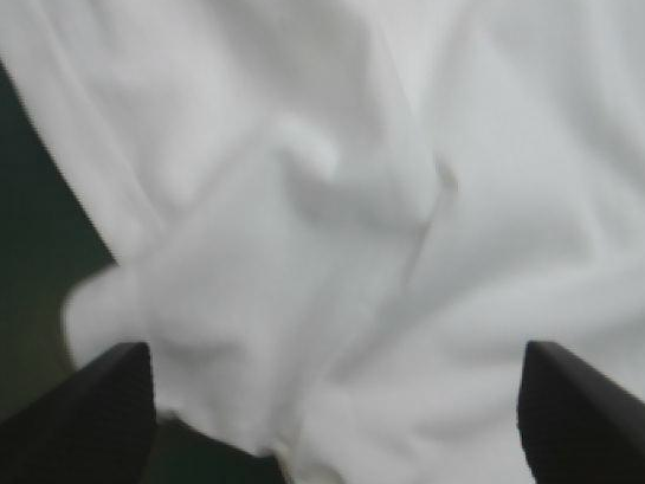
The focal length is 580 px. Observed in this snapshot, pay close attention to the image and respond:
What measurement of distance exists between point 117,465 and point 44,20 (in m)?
0.150

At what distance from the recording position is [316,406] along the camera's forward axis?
0.208 metres

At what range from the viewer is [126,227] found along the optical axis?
20.0 centimetres

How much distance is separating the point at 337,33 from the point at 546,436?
0.440 feet

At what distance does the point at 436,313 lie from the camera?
8.06 inches

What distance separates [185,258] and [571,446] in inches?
5.50

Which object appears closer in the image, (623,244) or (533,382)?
(533,382)

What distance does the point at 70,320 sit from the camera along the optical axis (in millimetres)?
205

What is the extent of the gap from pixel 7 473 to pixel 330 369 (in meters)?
0.141

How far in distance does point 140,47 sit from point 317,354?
4.73 inches

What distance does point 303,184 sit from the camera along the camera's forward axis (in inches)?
7.93

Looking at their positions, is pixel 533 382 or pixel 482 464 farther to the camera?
pixel 482 464

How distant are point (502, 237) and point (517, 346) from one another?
0.039 metres

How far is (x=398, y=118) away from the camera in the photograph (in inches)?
7.65

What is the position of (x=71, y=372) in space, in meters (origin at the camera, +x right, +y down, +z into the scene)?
(-0.086, 0.045, 0.206)

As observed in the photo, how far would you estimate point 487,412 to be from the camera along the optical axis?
0.674ft

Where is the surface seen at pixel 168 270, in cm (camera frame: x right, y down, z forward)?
(-5.3, 1.0, 20.2)

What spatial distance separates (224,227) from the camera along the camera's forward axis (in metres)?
0.203

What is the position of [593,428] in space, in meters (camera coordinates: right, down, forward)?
(0.041, 0.029, 0.090)

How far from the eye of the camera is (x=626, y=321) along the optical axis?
0.208 m
